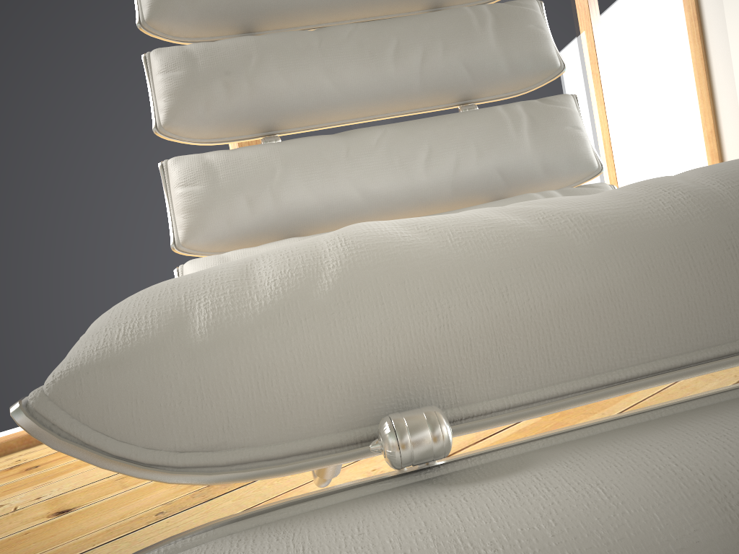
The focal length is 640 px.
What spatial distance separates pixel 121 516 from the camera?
104 cm

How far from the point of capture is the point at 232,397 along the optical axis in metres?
0.25

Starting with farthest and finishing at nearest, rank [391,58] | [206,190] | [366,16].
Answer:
[366,16], [391,58], [206,190]

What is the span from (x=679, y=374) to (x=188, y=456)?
0.67ft

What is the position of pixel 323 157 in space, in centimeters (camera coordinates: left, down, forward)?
(6, -12, 77)

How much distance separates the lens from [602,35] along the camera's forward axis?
3033 mm

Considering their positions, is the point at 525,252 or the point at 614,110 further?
the point at 614,110

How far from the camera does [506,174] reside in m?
0.81

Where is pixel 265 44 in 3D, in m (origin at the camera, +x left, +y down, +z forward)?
(0.13, -0.27, 0.81)

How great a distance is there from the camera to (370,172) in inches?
30.6

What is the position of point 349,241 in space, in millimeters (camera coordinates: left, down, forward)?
(9, -7, 281)

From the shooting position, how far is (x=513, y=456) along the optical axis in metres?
0.24

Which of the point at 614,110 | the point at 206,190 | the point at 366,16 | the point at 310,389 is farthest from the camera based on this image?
the point at 614,110

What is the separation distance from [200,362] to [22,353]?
160cm

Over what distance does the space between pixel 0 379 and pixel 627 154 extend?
9.14 feet

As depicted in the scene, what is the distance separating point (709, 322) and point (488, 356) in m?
0.10

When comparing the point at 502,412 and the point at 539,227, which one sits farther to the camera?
the point at 539,227

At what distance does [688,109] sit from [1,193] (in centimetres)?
331

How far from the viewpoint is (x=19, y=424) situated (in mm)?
234

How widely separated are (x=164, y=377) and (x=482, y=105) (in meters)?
2.49

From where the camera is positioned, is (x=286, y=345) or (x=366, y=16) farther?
(x=366, y=16)

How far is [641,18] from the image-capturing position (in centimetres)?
326

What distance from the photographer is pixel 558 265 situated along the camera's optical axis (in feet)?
0.91
